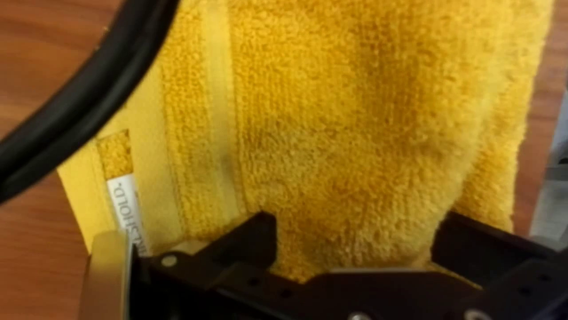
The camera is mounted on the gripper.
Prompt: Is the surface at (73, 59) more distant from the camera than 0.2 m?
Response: No

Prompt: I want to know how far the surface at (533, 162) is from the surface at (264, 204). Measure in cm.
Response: About 15.4 cm

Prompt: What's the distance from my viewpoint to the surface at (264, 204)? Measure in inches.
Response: About 5.5 in

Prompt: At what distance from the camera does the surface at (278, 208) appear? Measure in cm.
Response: About 14.0 cm

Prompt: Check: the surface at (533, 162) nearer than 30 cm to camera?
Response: Yes

